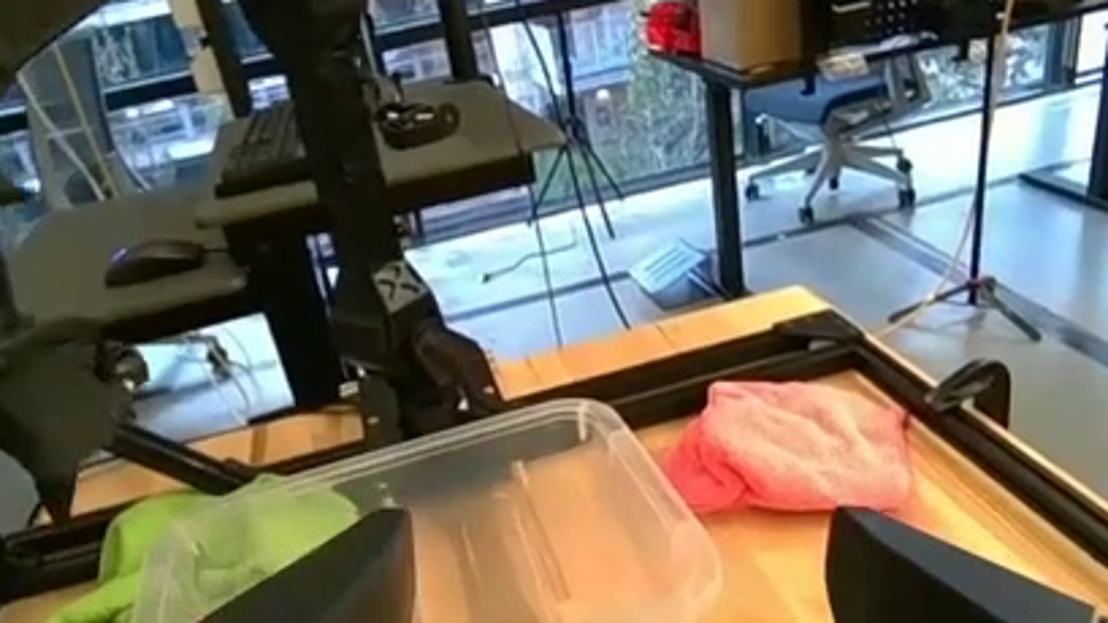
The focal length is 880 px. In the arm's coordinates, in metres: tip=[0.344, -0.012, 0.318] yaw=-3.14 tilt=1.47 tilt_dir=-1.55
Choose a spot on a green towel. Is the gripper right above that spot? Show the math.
Green towel: pixel (258, 537)
Going straight down, the gripper lands: below the image
Offset right in the image: about -0.217 m
Offset up in the image: about 0.325 m
Image right, in the arm's axes = (cos(yaw), sin(yaw)) = (cos(-3.14), sin(-3.14)) = (-1.000, -0.002)
Image up, in the arm's axes = (-sin(yaw), cos(yaw)) = (0.002, -1.000)
Move = offset right * image right + offset up * image up = -0.217 * (-1.000, -0.002) + 0.325 * (0.002, -1.000) = (0.218, -0.325) m
New position = tip + move = (0.344, -0.012) + (0.218, -0.325) = (0.562, -0.337) m
Distance to move = sqrt(0.218^2 + (-0.325)^2) = 0.391 m
Lined up (within 0.02 m)? 0.391 >= 0.02, so no
